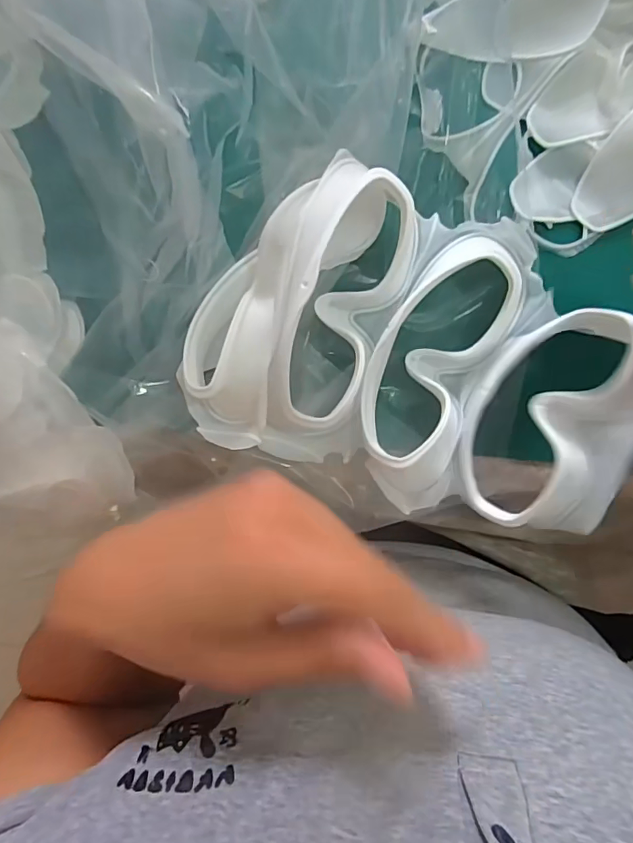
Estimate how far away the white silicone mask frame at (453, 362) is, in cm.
27.5
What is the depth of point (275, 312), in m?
0.223
